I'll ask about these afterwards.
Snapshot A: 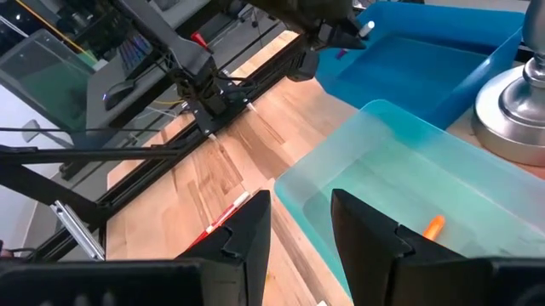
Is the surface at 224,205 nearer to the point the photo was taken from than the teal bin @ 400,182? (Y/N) N
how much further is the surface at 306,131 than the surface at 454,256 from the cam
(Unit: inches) 16.7 inches
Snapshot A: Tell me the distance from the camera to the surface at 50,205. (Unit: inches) 20.8 inches
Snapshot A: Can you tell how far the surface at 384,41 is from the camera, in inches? 20.8 inches
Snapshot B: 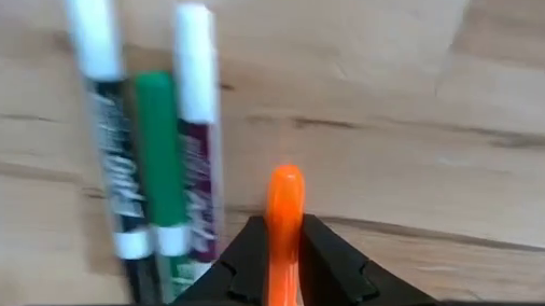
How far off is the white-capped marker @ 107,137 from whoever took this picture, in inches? 3.8 inches
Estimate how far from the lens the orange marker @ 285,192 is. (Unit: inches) 4.3 inches
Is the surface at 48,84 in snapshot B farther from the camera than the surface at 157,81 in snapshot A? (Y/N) N
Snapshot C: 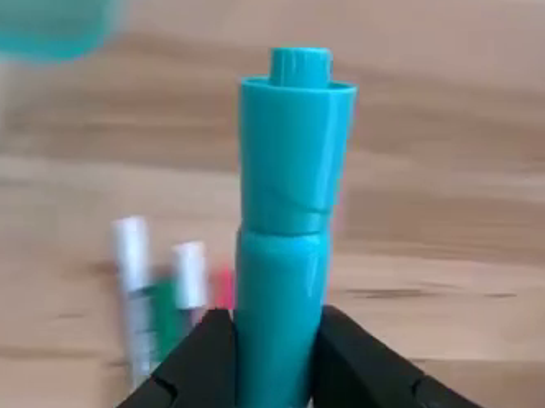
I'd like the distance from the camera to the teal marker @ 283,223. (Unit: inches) 3.3 inches
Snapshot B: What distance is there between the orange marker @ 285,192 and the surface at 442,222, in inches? 2.1 inches
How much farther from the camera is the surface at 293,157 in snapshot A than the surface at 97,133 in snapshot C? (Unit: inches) 9.6 inches
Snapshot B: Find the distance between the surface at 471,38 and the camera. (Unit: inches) 3.7 inches
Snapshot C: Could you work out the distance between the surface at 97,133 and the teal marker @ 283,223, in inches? 6.1 inches
